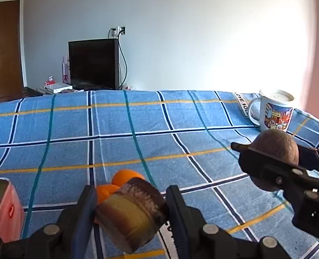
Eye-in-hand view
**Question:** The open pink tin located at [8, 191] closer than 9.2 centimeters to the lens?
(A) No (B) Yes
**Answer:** A

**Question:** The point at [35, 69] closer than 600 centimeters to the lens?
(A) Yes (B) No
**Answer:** A

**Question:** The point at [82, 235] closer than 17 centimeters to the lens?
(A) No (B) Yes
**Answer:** B

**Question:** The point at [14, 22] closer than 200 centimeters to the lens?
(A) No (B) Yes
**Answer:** A

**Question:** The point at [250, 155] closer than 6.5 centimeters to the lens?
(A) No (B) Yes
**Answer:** A

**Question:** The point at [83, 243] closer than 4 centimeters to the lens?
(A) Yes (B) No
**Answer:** B

